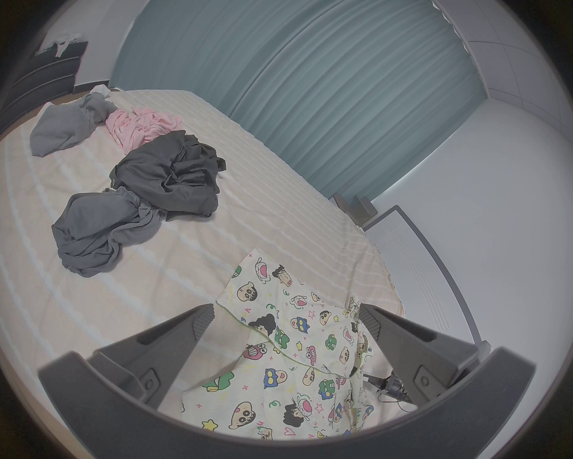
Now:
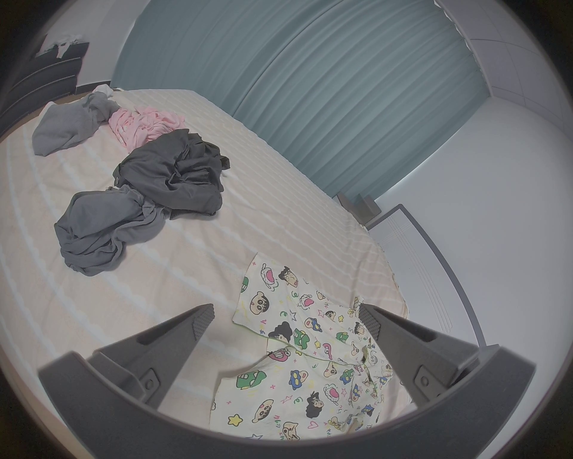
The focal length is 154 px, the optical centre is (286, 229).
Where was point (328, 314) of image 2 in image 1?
[322, 314]
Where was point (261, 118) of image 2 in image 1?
[259, 119]
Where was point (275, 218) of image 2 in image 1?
[270, 219]
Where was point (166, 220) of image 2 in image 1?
[162, 221]
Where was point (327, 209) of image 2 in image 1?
[323, 210]
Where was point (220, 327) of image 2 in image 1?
[215, 326]
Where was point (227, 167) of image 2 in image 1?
[224, 168]
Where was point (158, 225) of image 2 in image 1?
[153, 227]
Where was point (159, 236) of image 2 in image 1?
[155, 237]
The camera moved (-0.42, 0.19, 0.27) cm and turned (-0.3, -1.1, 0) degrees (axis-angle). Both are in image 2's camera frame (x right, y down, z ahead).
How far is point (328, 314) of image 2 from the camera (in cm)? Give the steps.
Same point in image 1: (322, 314)
Lens distortion: too large to triangulate
Depth ≈ 40.0 cm
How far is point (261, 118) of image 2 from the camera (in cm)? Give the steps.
Same point in image 1: (259, 119)
Lens distortion: too large to triangulate
Depth ≈ 115.9 cm
